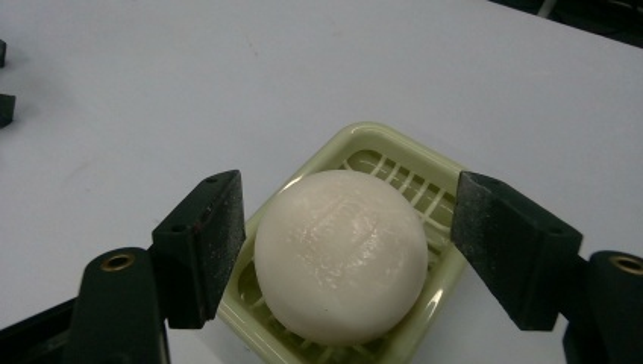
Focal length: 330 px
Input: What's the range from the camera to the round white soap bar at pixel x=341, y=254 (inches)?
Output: 4.6 in.
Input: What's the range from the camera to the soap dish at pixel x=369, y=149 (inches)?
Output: 7.2 in.
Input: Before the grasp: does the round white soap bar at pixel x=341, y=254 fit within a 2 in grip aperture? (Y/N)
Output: N.
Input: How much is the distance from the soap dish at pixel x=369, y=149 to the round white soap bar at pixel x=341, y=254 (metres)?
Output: 0.081 m.
